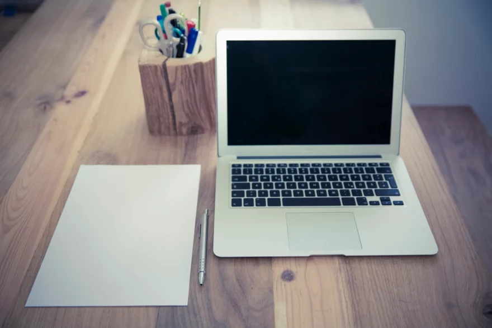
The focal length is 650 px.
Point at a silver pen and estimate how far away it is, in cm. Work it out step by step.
Location: (203, 246)
Opposite edges: (200, 284), (206, 209)
Span in the image = √((206 − 200)² + (284 − 209)²) = 75 px
Physical span ≈ 11.3 cm
Depth = focal length × physical span ÷ span in the image = 650 × 11.3 ÷ 75 = 97.9 cm
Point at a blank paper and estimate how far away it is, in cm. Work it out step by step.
Location: (123, 239)
Opposite edges: (25, 304), (198, 174)
Span in the image = √((198 − 25)² + (304 − 174)²) = 216 px
Physical span ≈ 32.9 cm
Depth = focal length × physical span ÷ span in the image = 650 × 32.9 ÷ 216 = 99.0 cm
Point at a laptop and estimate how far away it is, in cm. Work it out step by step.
Location: (312, 147)
Opposite edges: (285, 31), (337, 254)
Span in the image = √((337 − 285)² + (254 − 31)²) = 229 px
Physical span ≈ 37.5 cm
Depth = focal length × physical span ÷ span in the image = 650 × 37.5 ÷ 229 = 106.4 cm
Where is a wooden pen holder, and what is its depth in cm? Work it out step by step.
Location: (179, 93)
Opposite edges: (156, 51), (195, 133)
Span in the image = √((195 − 156)² + (133 − 51)²) = 91 px
Physical span ≈ 15.7 cm
Depth = focal length × physical span ÷ span in the image = 650 × 15.7 ÷ 91 = 112.1 cm
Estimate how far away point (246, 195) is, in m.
1.043
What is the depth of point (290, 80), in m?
1.080
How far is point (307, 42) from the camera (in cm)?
106.6
